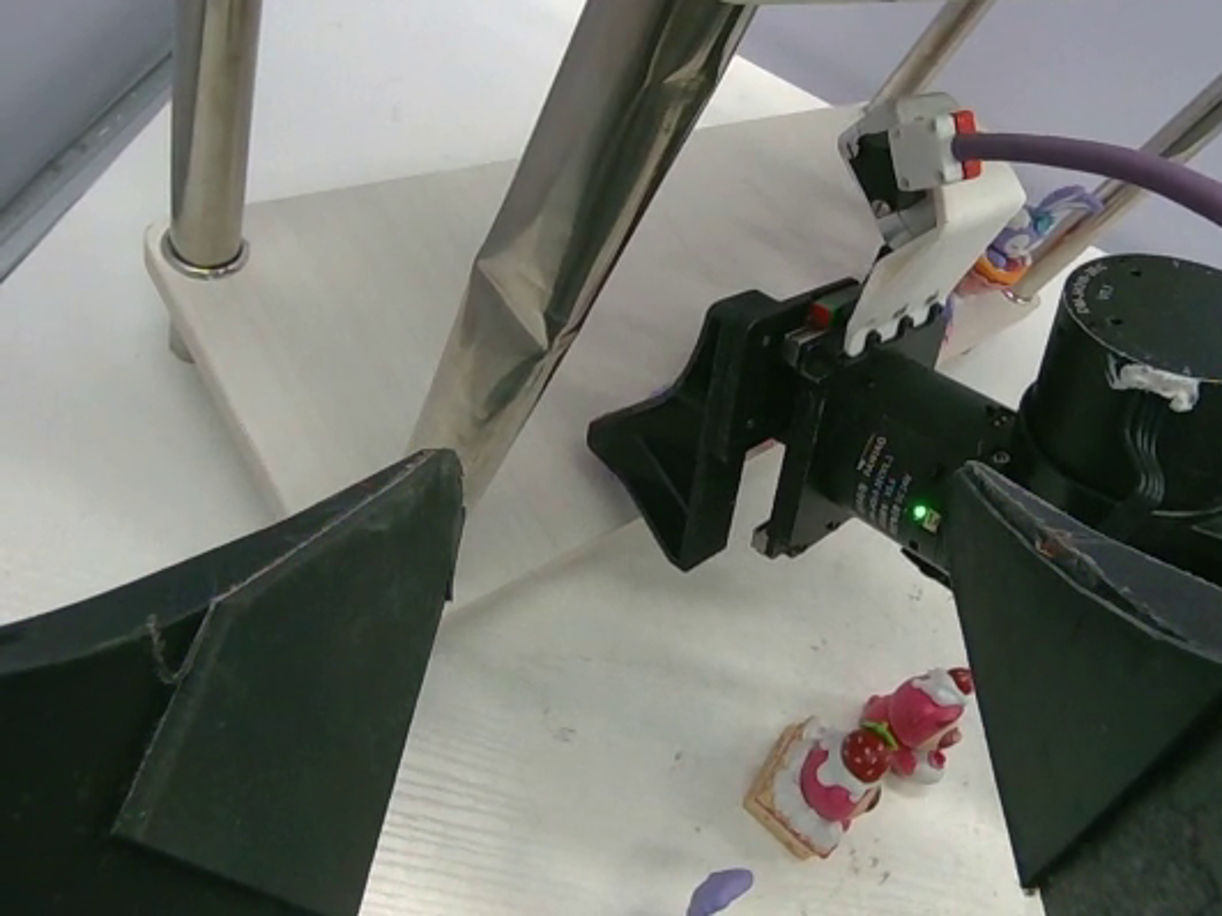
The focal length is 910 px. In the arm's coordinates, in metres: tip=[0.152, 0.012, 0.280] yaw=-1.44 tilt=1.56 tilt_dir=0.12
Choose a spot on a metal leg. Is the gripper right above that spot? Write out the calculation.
Metal leg: pixel (652, 47)
Where the gripper would land: (397, 812)
Gap right in the picture ≈ -0.029 m, ignoring height (the point only appears right of the landing spot because of the viewpoint)
Gap up in the picture ≈ 0.046 m
Picture right, in the arm's axes = (cos(yaw), sin(yaw)) = (cos(-1.44), sin(-1.44)) = (0.130, -0.991)
Picture up, in the arm's axes = (-sin(yaw), cos(yaw)) = (0.991, 0.130)
Move = gap right · picture right + gap up · picture up = -0.029 · (0.130, -0.991) + 0.046 · (0.991, 0.130) = (0.042, 0.035) m
Goal = tip + move = (0.152, 0.012) + (0.042, 0.035) = (0.194, 0.047) m
Distance to move = √(0.042² + 0.035²) = 0.055 m
Lined up (within 0.02 m)? 0.055 ≥ 0.02, so no
